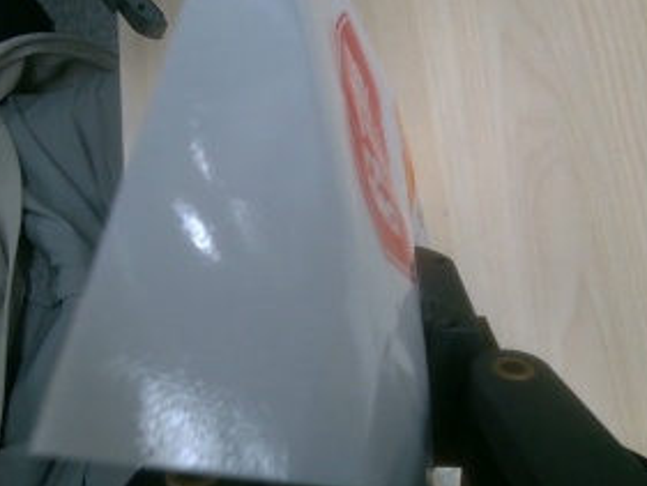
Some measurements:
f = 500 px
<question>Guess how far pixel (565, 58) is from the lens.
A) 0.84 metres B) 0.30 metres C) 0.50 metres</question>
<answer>B</answer>
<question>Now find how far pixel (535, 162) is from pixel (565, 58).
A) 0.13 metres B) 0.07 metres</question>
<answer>B</answer>
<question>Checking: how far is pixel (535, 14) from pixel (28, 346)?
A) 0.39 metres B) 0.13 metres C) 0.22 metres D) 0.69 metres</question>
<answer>A</answer>
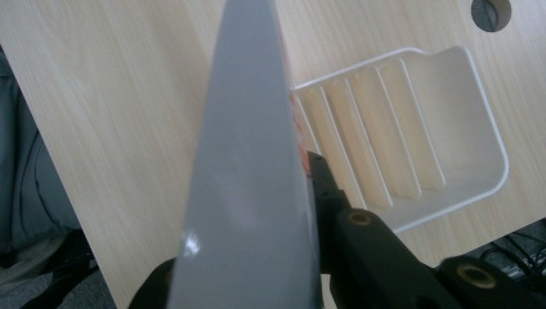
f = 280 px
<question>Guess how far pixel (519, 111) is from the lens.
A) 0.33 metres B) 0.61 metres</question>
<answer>A</answer>
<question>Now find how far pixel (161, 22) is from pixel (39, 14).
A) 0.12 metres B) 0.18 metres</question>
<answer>A</answer>
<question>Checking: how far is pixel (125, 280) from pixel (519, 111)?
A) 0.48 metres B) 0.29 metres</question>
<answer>A</answer>
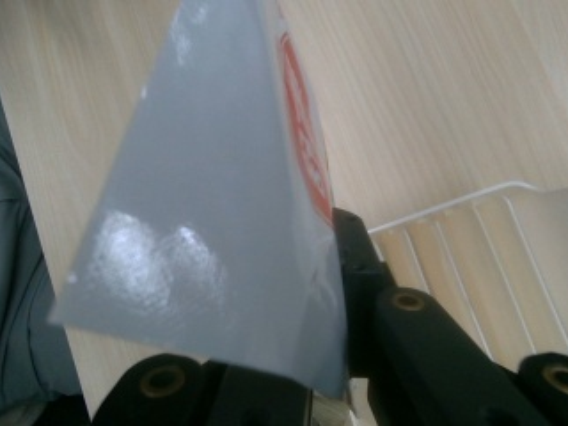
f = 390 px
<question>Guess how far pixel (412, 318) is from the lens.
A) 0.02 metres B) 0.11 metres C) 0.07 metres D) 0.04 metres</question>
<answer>C</answer>
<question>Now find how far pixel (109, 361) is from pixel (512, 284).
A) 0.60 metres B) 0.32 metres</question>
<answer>B</answer>
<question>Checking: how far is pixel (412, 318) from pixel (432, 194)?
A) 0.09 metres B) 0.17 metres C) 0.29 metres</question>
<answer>C</answer>
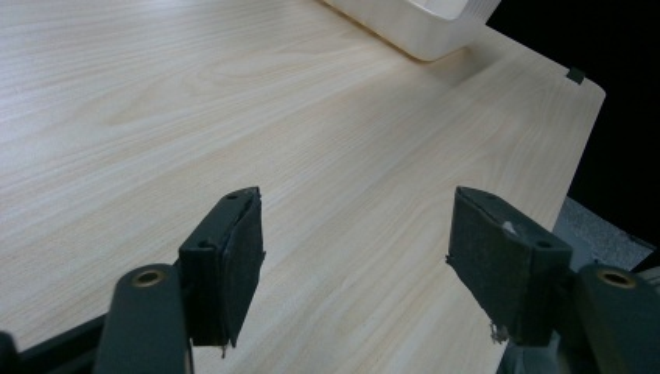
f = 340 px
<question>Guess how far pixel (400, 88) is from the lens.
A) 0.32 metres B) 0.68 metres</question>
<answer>A</answer>
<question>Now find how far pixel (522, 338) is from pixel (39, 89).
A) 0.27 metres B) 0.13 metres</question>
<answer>A</answer>
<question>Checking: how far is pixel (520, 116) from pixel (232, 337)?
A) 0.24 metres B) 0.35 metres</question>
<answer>B</answer>
